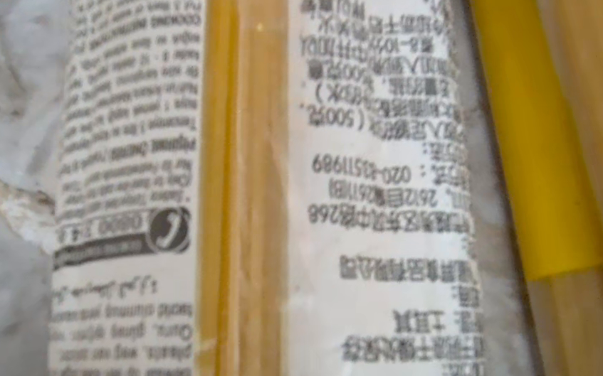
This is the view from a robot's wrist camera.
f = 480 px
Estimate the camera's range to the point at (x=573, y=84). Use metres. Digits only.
0.085
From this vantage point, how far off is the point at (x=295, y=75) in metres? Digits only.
0.083
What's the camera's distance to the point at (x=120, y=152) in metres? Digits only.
0.081
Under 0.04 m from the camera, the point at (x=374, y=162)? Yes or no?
No.
